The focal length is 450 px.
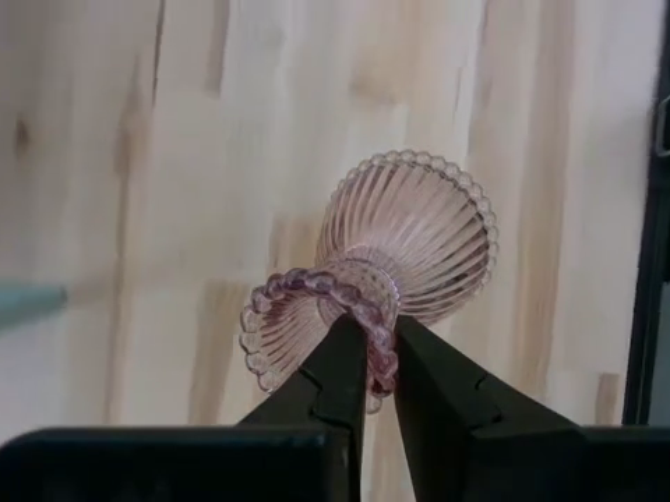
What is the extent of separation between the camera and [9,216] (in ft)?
0.99

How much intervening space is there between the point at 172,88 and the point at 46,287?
0.16m

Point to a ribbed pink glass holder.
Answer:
[367, 272]

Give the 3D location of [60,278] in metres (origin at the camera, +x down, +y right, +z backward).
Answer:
(0.018, -0.186, -0.304)

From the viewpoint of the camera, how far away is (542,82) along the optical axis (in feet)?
1.10

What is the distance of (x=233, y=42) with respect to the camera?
0.31 meters

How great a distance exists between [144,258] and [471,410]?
29.0cm

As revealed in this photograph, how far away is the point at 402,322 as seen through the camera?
3.95 inches

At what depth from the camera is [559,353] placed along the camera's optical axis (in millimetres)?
341

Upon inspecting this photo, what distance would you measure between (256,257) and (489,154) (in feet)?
0.61

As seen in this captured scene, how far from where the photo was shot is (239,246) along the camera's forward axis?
0.32 metres

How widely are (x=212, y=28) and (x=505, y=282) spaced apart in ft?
0.91

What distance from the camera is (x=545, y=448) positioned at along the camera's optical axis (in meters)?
0.04

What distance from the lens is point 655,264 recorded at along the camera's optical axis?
0.35 meters

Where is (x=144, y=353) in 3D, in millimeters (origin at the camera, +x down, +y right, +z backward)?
(71, -132, -311)
